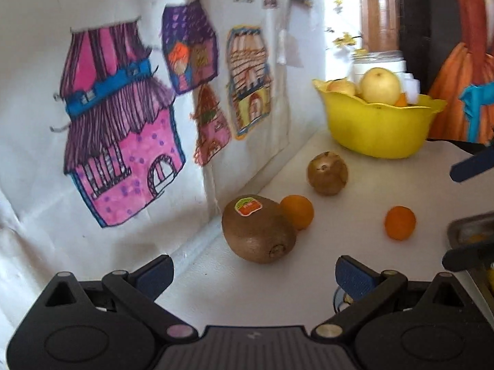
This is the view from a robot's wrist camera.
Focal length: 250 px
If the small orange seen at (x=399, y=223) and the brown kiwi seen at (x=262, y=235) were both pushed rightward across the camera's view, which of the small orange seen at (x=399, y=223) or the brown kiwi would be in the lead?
the small orange
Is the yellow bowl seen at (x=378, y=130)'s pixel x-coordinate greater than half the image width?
yes
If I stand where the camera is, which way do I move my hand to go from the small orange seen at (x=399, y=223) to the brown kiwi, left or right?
left
